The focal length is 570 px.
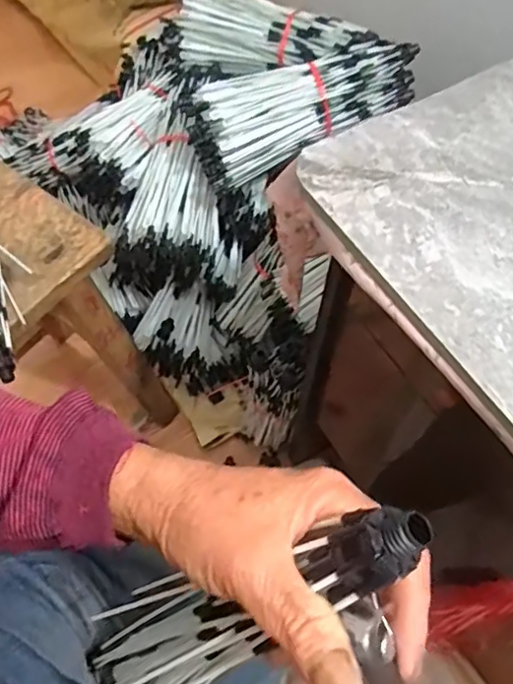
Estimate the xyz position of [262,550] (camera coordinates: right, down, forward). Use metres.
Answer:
(0.002, 0.080, 0.219)

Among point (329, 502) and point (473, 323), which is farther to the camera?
point (473, 323)

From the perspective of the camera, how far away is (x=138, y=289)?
1167 mm

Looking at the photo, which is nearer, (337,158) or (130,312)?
(337,158)

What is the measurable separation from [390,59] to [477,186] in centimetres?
48.3

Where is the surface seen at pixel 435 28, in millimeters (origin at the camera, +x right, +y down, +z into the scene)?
(464, -814, 1472)

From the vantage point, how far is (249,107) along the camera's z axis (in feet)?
2.58

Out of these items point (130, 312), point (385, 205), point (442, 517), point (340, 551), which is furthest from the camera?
point (130, 312)

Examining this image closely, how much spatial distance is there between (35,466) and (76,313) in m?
0.53

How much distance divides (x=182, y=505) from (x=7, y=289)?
1.751 feet

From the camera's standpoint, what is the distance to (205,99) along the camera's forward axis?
30.62 inches

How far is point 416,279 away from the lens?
37.5 centimetres

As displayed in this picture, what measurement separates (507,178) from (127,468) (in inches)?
13.41

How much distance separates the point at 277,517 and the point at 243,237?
2.755ft

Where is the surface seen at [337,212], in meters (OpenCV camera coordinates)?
(0.056, -0.091, 0.399)

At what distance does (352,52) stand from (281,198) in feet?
1.46

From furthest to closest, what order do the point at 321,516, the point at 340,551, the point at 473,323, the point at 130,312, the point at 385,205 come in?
the point at 130,312
the point at 385,205
the point at 473,323
the point at 321,516
the point at 340,551

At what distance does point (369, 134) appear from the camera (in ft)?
1.45

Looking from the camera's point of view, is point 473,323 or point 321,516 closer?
point 321,516

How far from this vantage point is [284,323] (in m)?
0.95

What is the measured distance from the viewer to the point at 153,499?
247 mm

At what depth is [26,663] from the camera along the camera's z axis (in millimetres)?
330

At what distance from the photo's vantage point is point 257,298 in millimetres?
1008
